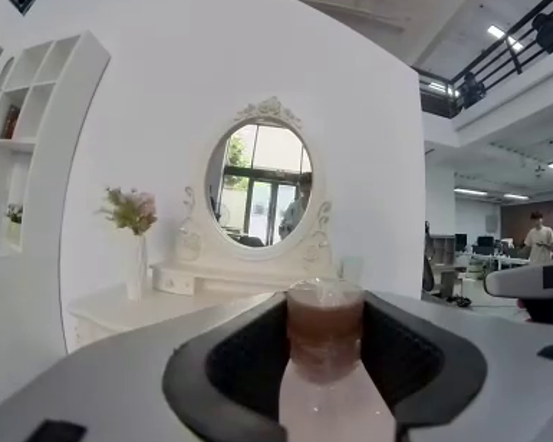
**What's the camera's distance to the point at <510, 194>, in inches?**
~133 in

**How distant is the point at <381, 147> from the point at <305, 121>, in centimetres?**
~39 cm

